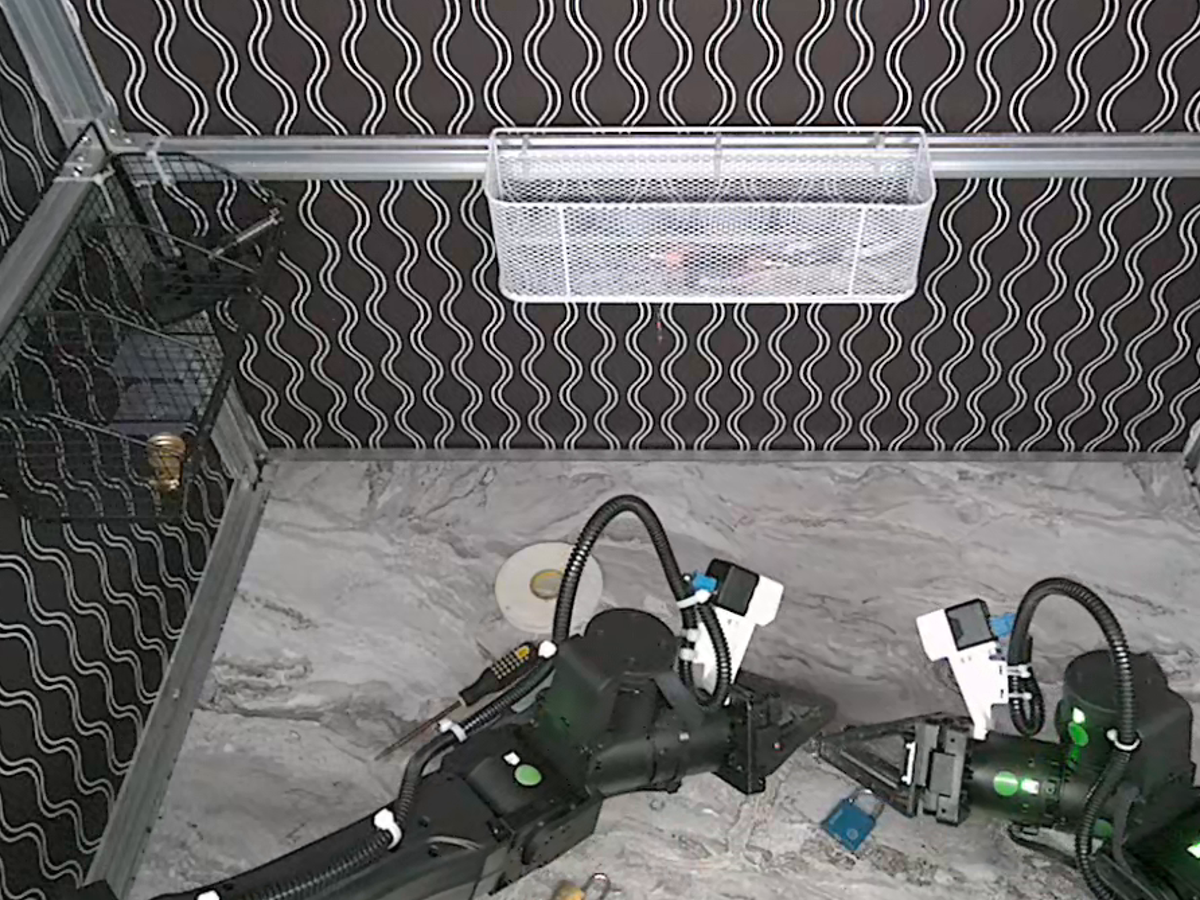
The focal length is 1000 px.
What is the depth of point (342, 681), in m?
1.02
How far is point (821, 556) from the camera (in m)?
1.15
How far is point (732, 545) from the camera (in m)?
1.14
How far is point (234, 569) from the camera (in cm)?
113.6
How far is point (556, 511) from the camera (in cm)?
116.8
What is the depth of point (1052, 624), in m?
1.07
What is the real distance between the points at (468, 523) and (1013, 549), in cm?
62.4
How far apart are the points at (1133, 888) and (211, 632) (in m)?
0.92
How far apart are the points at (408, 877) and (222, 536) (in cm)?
83.6
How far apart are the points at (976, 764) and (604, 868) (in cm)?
39.2
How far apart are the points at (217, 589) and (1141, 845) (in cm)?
97.6
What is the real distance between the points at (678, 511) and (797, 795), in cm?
37.3
